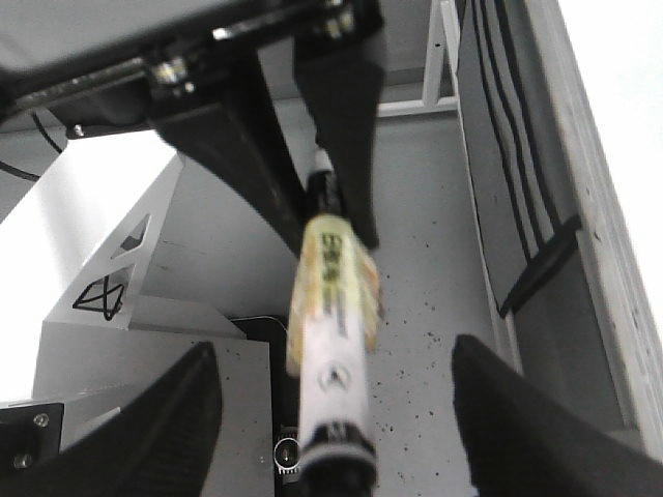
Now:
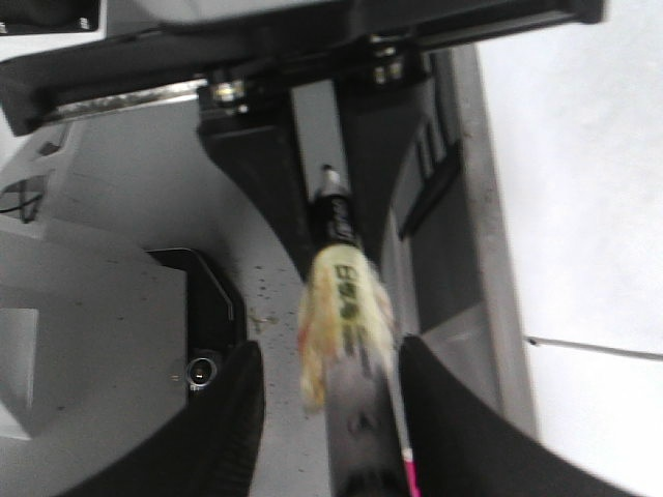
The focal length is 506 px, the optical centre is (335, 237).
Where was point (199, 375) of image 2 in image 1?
[286, 457]
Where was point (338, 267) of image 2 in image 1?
moved
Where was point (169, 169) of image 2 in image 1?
[253, 233]
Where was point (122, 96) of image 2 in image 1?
moved
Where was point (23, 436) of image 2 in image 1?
out of view
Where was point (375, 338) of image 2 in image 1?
moved
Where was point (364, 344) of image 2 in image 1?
moved
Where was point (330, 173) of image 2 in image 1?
moved
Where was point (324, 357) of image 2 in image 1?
moved
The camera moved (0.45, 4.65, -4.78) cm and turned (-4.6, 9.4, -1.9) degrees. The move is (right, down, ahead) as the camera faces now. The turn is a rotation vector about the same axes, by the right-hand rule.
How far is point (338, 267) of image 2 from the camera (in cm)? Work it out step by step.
Same point in image 1: it moved, so can't triangulate
Depth ≈ 13.8 cm
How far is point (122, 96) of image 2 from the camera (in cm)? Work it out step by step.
Same point in image 1: it moved, so can't triangulate
Depth ≈ 13.5 cm
